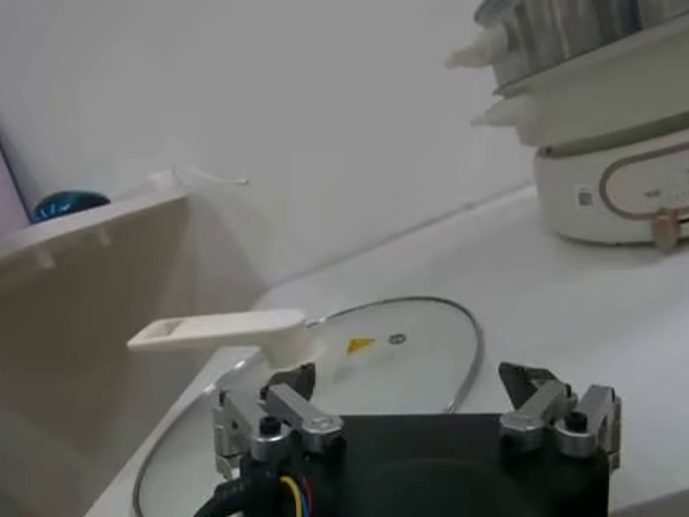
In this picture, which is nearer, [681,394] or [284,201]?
[681,394]

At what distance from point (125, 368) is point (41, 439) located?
244 mm

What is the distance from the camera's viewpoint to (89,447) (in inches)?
36.70

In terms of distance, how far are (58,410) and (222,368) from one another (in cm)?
58.9

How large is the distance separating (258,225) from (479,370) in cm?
55.3

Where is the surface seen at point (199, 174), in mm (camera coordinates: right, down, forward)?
(-234, -136, 777)

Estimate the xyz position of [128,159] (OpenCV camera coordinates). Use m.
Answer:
(-0.351, -0.161, 0.785)

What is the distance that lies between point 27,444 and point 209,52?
2.695 feet

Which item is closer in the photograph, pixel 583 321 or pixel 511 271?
pixel 583 321

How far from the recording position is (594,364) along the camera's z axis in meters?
0.254

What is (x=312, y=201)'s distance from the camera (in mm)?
766

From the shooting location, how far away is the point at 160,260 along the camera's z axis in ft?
2.694

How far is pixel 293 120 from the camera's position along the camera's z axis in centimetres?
73.6

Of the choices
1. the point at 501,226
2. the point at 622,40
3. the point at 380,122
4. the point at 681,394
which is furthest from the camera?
the point at 380,122

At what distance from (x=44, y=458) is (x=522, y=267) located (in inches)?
39.30

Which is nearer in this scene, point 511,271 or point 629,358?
point 629,358

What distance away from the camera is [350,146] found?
73.6 cm

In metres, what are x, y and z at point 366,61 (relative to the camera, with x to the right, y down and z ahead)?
(0.035, -0.299, 0.701)

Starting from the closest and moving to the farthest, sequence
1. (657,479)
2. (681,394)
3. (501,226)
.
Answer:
(657,479)
(681,394)
(501,226)

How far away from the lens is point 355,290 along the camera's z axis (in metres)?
0.592

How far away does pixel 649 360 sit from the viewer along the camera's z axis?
0.236 m

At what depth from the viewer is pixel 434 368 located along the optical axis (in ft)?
1.026

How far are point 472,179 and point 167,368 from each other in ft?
2.087
